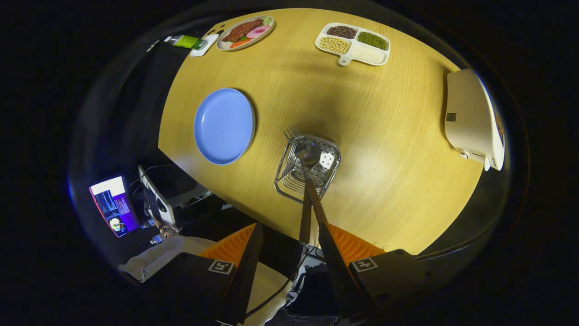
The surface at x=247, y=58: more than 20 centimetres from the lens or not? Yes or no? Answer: Yes.
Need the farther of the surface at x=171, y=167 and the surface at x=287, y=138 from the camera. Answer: The surface at x=171, y=167.
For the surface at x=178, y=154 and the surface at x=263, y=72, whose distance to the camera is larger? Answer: The surface at x=178, y=154.
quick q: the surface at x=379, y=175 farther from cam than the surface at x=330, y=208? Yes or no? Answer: No.
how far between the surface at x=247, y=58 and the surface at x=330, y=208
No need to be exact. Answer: About 47 centimetres.
